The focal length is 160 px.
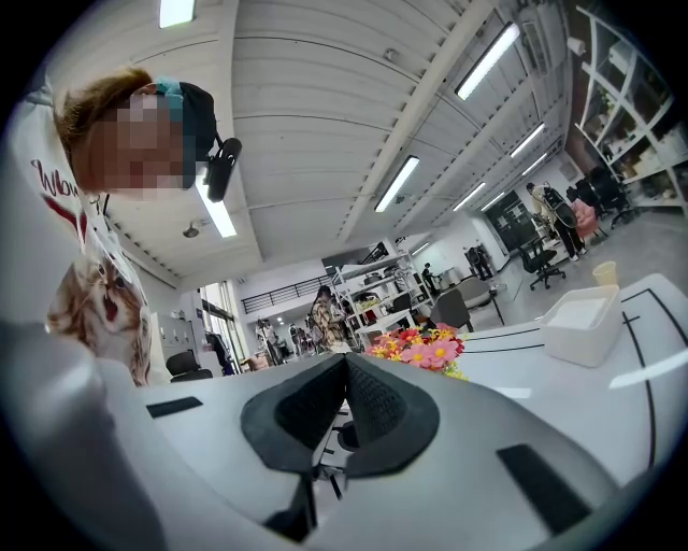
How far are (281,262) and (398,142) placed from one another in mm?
3178

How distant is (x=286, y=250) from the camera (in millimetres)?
3597

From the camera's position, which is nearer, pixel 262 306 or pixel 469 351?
pixel 469 351

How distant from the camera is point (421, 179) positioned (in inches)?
119.88

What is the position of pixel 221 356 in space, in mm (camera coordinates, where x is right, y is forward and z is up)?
(-2790, 2864, -1852)

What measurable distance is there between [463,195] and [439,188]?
1927 mm

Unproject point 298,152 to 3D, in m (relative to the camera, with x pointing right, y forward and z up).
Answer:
(-0.585, 1.644, 1.465)

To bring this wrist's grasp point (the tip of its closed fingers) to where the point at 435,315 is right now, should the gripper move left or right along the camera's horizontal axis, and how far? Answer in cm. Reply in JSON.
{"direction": "right", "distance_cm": 94.4}

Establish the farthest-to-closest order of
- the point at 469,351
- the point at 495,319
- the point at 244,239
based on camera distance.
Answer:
the point at 244,239
the point at 495,319
the point at 469,351

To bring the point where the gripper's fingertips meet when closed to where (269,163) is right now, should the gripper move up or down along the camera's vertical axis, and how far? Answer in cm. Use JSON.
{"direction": "up", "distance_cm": 137.8}

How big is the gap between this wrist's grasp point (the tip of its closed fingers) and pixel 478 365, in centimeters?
40.5

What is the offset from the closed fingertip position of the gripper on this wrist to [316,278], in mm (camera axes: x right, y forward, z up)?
(-1003, 5237, -91)

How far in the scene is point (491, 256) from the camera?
13.022 ft

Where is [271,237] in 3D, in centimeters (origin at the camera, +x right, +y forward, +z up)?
(-146.7, 294.9, 71.2)

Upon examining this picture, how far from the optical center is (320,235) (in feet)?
12.013

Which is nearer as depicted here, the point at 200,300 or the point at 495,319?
the point at 495,319

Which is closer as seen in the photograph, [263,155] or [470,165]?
[263,155]

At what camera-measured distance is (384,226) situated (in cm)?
446.5

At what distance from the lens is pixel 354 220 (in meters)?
3.313

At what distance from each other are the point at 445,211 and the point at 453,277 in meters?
2.038

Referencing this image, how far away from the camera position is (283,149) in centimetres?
152.2

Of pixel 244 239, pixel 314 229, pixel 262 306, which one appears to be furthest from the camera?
pixel 262 306

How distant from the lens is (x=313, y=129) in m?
1.441

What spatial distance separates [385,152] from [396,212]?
2110 millimetres

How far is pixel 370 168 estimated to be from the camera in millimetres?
2330

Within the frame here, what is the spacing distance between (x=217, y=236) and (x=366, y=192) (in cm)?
263.6

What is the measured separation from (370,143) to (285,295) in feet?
15.372
